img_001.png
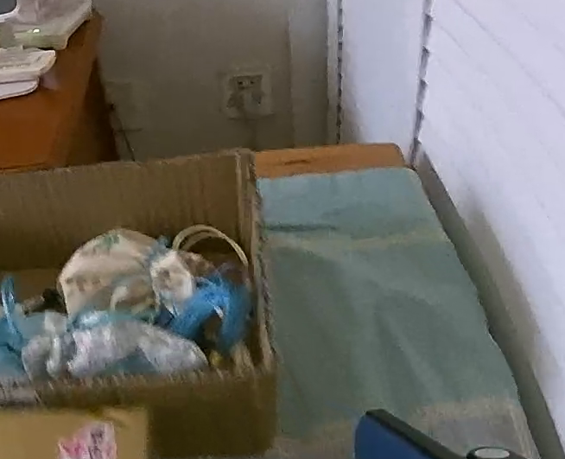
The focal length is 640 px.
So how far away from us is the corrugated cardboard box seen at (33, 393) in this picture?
8.8 inches

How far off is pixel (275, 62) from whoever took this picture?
38.8 inches

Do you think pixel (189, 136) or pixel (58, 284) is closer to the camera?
pixel (58, 284)

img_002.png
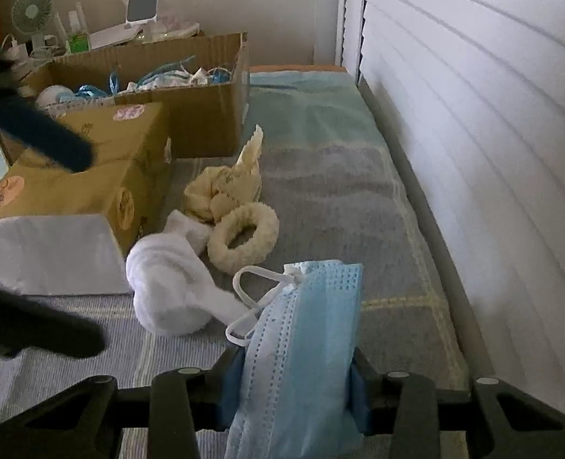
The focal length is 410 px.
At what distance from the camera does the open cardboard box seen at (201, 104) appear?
11.2 inches

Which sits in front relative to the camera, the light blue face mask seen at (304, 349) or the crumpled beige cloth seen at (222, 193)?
the light blue face mask

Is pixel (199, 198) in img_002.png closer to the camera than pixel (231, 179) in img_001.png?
yes

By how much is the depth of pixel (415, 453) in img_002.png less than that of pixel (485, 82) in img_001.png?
11.5 inches

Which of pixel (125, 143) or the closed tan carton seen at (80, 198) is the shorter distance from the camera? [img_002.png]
the closed tan carton seen at (80, 198)

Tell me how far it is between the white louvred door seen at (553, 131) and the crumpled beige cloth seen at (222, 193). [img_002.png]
7.1 inches

